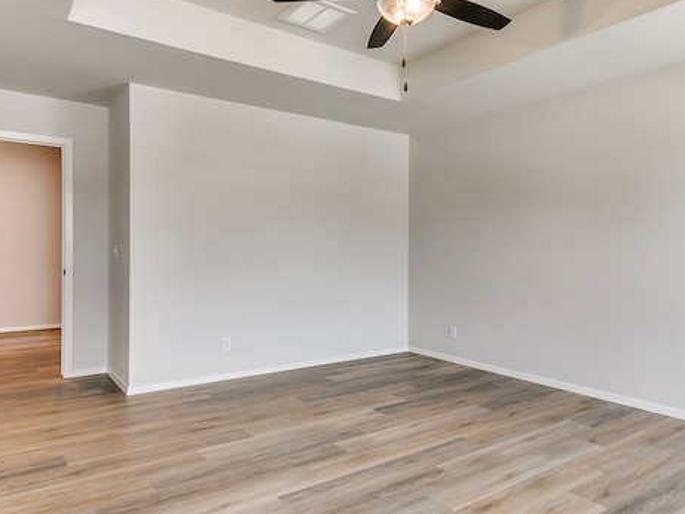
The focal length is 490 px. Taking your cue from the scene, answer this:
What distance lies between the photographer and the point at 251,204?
4.44 meters

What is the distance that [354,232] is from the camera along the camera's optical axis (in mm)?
5182

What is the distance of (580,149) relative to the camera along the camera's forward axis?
13.6 feet

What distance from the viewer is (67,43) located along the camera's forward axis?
9.73 feet

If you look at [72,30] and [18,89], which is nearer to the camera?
[72,30]

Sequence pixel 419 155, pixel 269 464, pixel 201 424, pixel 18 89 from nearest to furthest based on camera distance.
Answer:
pixel 269 464
pixel 201 424
pixel 18 89
pixel 419 155

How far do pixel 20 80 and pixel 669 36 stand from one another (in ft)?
14.8

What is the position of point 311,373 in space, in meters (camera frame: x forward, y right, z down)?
(4.59, -0.30, 1.09)

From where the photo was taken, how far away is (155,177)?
3893 mm

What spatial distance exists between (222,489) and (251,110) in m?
3.21

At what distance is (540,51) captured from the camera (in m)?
3.34

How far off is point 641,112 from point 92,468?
4.31 meters

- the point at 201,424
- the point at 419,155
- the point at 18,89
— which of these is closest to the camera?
the point at 201,424

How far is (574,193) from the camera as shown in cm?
417

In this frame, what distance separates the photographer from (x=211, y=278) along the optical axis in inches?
166

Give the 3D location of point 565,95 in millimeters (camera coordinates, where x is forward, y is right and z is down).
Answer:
(4202, 1813, -1327)

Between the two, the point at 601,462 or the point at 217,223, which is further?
the point at 217,223

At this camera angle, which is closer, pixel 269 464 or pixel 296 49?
pixel 269 464

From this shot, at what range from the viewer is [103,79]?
363 cm

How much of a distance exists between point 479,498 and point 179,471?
151 centimetres

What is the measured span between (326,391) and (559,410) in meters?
1.73

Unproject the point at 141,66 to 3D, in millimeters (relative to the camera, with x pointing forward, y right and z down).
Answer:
(3366, -1427, -1354)

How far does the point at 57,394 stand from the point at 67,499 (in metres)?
1.81
